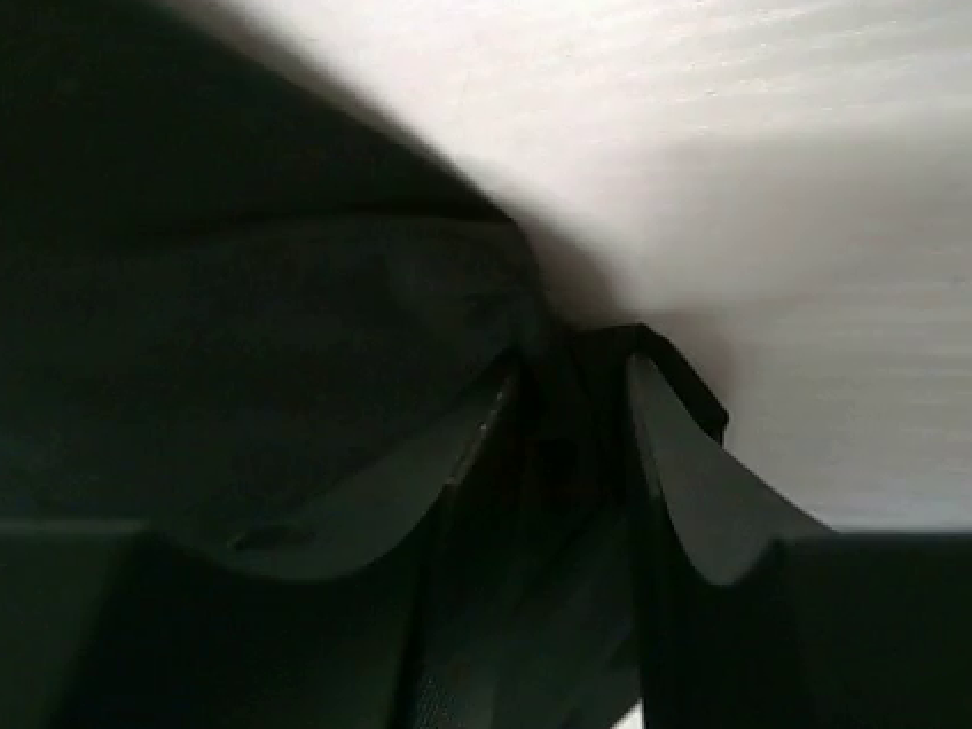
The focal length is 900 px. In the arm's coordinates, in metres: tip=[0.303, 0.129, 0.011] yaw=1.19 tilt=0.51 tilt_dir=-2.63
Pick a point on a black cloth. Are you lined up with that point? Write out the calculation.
Black cloth: at (179, 301)
Where the gripper would land: (574, 368)
Error right in the image ~ -0.066 m
Error up in the image ~ 0.006 m
Image right, in the arm's axes = (cos(yaw), sin(yaw)) = (cos(1.19), sin(1.19)) = (0.372, 0.928)
Image up, in the arm's axes = (-sin(yaw), cos(yaw)) = (-0.928, 0.372)
Move = error right * image right + error up * image up = -0.066 * (0.372, 0.928) + 0.006 * (-0.928, 0.372) = (-0.030, -0.059) m
Goal = tip + move = (0.303, 0.129) + (-0.030, -0.059) = (0.273, 0.070) m
Length of the move = sqrt((-0.030)**2 + (-0.059)**2) = 0.066 m
Lined up (within 0.02 m)? 0.066 >= 0.02, so no
